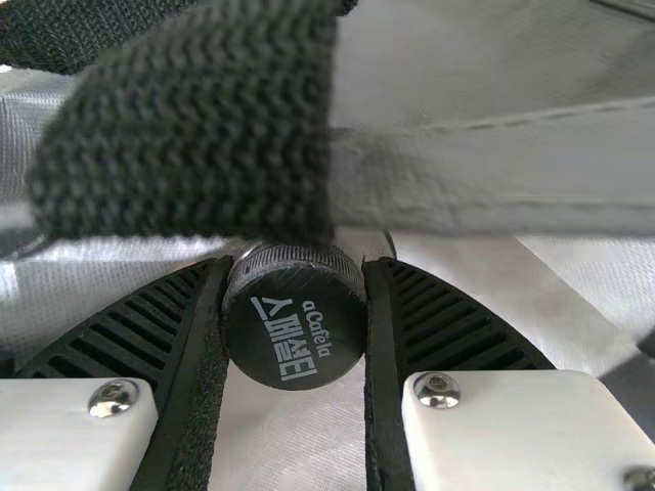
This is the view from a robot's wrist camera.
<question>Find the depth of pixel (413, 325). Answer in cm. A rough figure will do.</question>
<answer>9 cm.</answer>
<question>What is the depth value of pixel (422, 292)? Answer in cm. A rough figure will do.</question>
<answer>It's roughly 10 cm from the lens.</answer>
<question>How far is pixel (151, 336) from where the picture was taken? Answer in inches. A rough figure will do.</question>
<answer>About 3 in.</answer>
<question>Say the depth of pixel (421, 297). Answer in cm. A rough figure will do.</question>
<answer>I'd estimate 10 cm.</answer>
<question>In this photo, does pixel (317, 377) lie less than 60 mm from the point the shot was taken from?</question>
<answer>No.</answer>
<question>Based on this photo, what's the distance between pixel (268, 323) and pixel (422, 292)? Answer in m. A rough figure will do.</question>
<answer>Straight line: 0.04 m.</answer>
